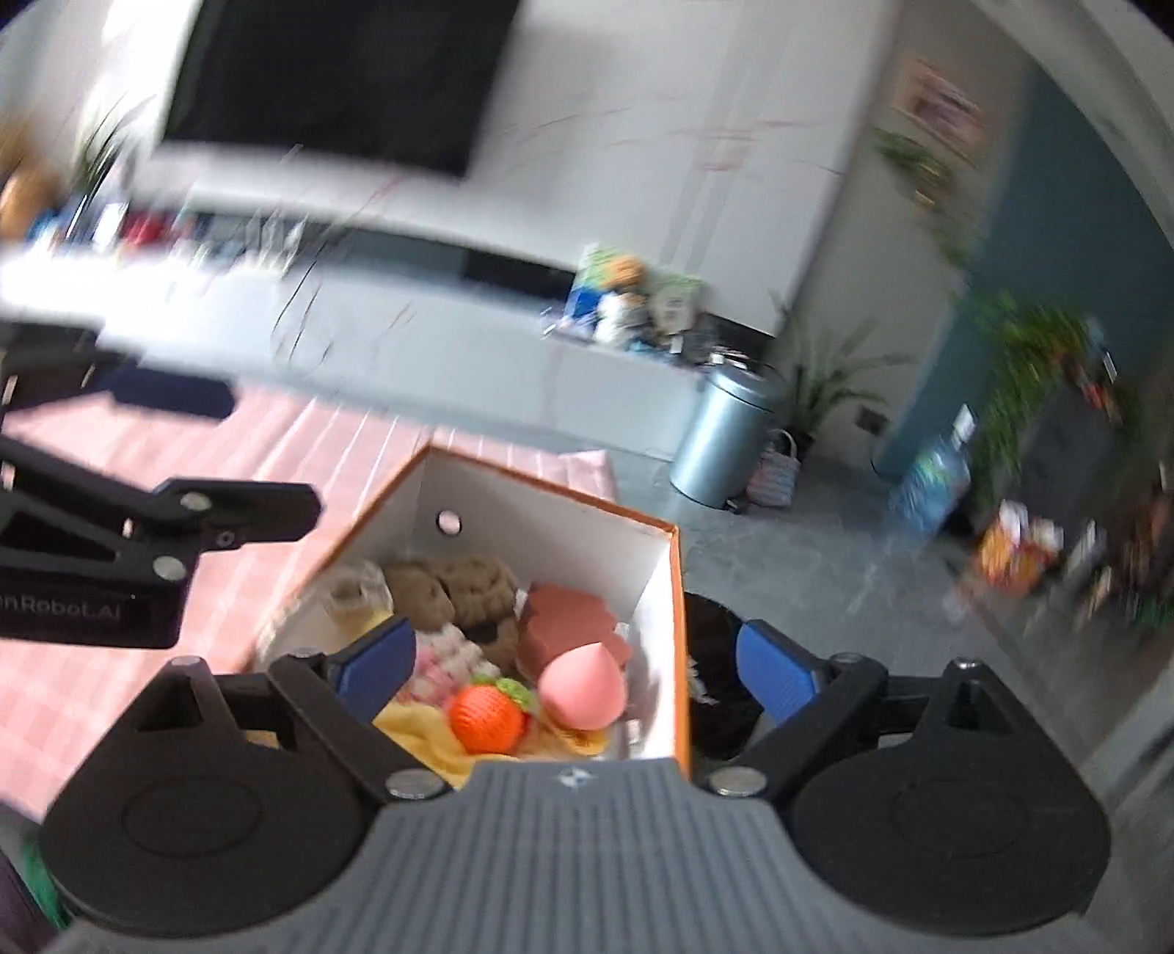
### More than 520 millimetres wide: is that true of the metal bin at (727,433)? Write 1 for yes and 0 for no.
0

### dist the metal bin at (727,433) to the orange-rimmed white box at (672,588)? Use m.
About 1.265 metres, straight-line.

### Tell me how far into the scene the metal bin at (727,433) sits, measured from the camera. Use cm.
Close to 154.9 centimetres.

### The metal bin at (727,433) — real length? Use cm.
Around 43.4 centimetres long.

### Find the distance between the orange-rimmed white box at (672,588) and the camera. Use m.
Roughly 0.363 metres.

